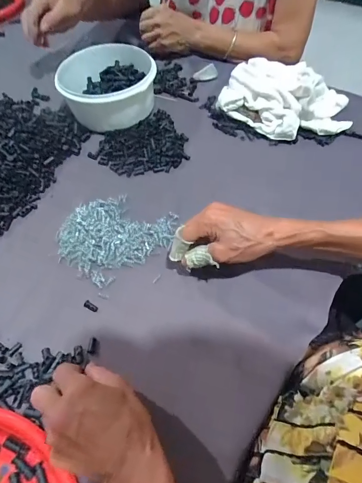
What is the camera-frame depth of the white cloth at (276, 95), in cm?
53.7
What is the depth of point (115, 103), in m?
0.530
